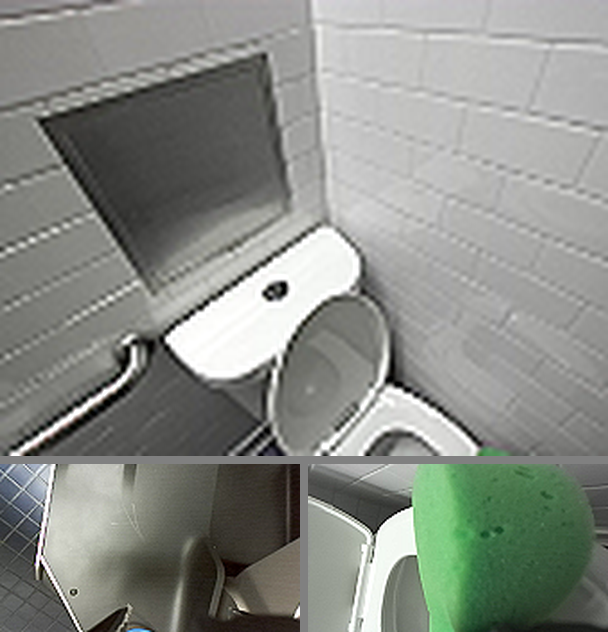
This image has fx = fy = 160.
What distance is there between pixel (342,557) and the raised lid at (330,566)?
1.2 inches.
Is pixel (342,557) farther from the camera than pixel (390,496)?
No.
Give me the direct distance from pixel (378,572) to pixel (356,489).
11.0 inches.
How far would I have to move to get from pixel (328,563) to pixel (390,496) in a straight line?
9.7 inches.
Camera distance of the raised lid at (330,566)?
13.5 inches.
